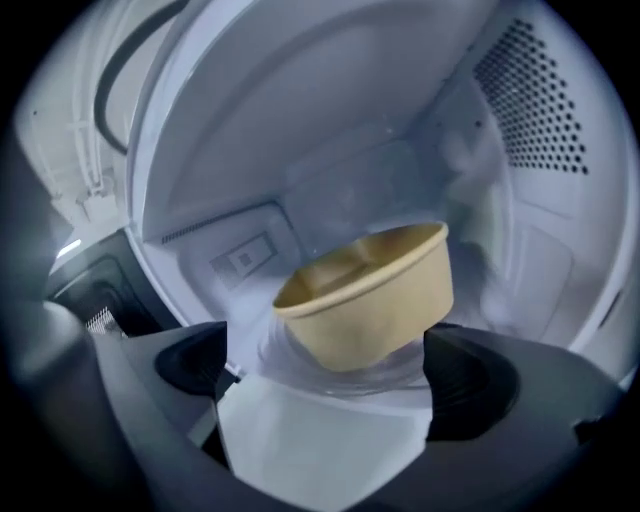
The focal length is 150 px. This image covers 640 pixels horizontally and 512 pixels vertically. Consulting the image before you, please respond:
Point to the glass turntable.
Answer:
(290,368)

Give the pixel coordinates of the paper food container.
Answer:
[365,300]

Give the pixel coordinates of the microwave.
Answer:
[330,110]

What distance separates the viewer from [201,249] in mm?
172

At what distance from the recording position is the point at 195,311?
0.474 ft
